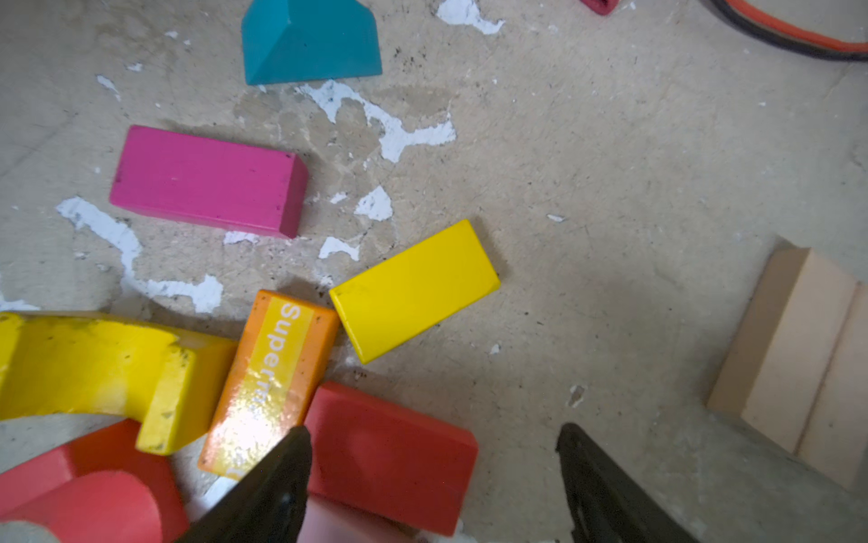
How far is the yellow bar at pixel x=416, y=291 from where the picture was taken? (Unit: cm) 11.2 centimeters
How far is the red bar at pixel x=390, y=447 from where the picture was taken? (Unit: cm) 10.6 centimeters
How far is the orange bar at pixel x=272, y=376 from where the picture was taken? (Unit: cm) 10.5 centimeters
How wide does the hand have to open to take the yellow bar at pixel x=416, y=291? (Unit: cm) 2.8 centimeters
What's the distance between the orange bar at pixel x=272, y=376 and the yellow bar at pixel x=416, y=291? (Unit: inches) 2.2 inches
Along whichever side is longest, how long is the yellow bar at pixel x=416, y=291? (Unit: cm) 5.7 centimeters
